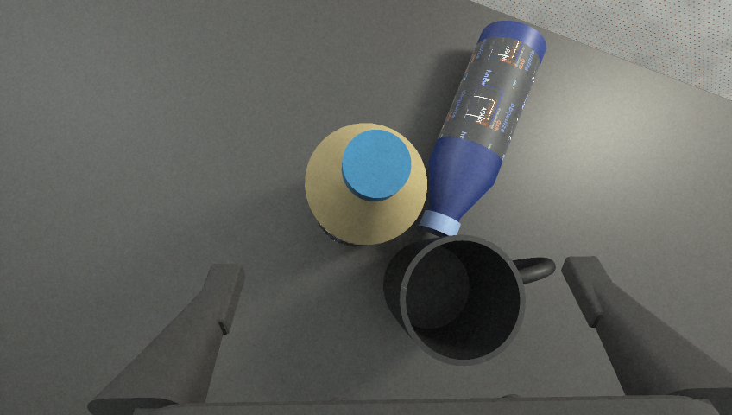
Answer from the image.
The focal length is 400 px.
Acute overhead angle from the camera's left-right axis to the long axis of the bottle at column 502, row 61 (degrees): 67
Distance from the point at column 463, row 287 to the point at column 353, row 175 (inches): 8.0
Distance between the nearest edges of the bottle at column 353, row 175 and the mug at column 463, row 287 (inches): 0.7
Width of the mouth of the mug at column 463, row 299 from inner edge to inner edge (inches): 2.8
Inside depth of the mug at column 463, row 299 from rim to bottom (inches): 3.5
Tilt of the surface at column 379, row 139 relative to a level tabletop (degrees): 0
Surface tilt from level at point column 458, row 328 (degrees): 88
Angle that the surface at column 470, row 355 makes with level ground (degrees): 88
